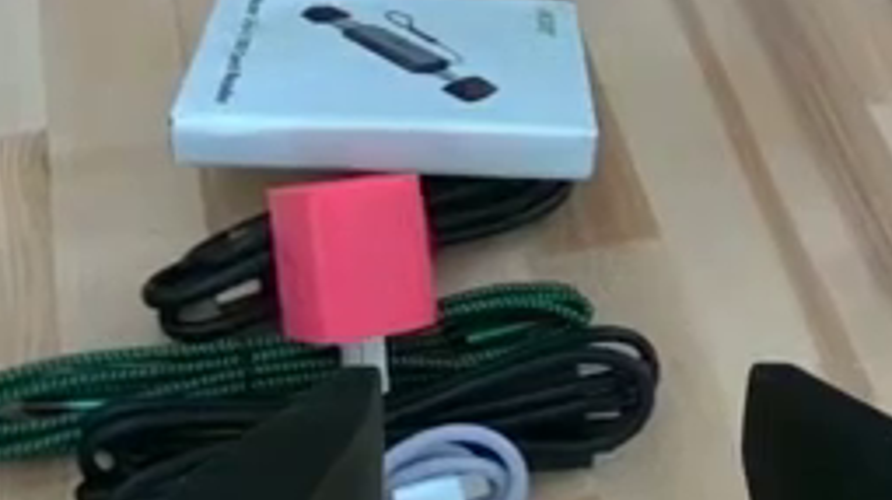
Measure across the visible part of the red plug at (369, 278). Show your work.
Actual size ≈ 3.7 cm
Edge pixels: (281, 289), (431, 271)
Apparent size = √((431 - 281)² + (289 - 271)²) = 151 px
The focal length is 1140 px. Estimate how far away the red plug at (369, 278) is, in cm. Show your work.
Depth = focal length × actual size / apparent size = 1140 × 3.7 / 151 = 27.9 cm
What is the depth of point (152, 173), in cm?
34.4
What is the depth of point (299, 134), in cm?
30.8
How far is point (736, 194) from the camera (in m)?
0.359
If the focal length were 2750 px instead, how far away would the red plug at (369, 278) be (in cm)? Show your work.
Depth = focal length × actual size / apparent size = 2750 × 3.7 / 151 = 67.4 cm
